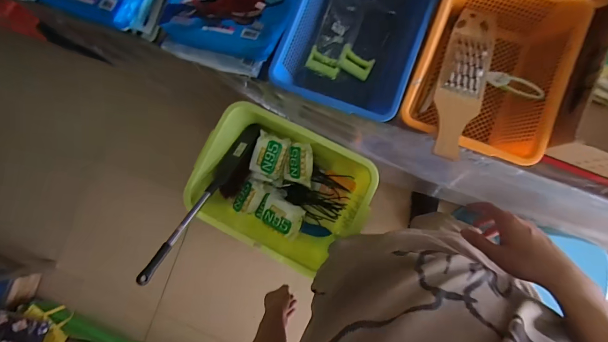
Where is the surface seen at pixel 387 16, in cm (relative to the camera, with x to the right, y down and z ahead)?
(21.2, -39.2, 78.7)

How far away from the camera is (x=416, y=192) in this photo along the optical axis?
1.46 m

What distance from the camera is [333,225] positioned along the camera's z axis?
1.16m

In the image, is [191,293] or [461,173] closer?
[461,173]

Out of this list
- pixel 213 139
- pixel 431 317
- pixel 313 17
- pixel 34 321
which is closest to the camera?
pixel 431 317

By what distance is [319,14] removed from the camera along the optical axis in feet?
2.52

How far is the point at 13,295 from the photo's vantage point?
60.11 inches

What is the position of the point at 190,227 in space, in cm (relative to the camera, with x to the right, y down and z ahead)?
(-60.2, 30.2, 164.7)

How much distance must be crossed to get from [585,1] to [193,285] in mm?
1858

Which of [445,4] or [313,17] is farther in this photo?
[313,17]

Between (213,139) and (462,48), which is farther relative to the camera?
(213,139)

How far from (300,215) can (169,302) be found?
1040 millimetres

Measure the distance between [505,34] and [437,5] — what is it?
0.21 metres

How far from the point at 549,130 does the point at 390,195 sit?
35.36 inches

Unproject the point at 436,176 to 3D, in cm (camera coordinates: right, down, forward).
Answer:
(47.9, 2.0, 112.5)

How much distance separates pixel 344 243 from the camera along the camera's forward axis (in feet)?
2.02

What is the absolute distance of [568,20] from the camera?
63.7 centimetres

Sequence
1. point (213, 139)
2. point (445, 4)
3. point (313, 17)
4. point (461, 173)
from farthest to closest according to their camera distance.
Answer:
point (461, 173)
point (213, 139)
point (313, 17)
point (445, 4)

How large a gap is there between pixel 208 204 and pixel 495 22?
940 mm

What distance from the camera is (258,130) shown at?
3.629 ft

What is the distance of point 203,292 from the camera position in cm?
173.4

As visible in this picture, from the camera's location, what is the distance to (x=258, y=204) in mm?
1080

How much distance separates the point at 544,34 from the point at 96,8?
41.57 inches
